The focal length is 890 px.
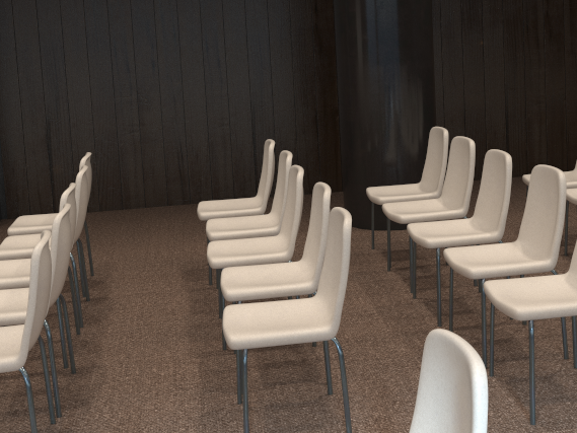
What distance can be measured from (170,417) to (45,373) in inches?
22.8

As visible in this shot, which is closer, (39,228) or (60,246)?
(60,246)

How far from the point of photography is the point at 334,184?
8787 millimetres

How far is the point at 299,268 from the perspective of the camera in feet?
14.8

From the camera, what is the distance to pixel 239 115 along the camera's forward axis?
8509mm

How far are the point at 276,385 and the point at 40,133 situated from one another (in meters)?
4.85

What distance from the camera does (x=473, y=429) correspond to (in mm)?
2049

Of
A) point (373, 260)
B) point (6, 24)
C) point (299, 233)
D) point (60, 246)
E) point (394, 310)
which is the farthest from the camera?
point (6, 24)

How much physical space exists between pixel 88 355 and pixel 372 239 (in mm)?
2491

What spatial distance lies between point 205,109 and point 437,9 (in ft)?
8.13

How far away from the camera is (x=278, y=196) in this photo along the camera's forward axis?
223 inches

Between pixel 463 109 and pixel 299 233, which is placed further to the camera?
pixel 463 109

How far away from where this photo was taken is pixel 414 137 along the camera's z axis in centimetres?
700

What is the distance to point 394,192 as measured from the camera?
20.7ft

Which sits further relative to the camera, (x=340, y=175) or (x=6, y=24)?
(x=340, y=175)

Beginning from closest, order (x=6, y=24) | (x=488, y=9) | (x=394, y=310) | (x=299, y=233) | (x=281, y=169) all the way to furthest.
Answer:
(x=394, y=310)
(x=281, y=169)
(x=299, y=233)
(x=6, y=24)
(x=488, y=9)

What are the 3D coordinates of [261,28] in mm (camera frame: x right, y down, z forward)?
(-263, -1793, 8368)

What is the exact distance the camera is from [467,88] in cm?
878

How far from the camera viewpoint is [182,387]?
433 centimetres

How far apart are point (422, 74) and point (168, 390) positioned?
12.0ft

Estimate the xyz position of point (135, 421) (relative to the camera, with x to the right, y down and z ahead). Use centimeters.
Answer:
(-67, 88, 401)

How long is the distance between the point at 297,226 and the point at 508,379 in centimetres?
131

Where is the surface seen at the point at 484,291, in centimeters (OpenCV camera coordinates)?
(93, 35, 428)
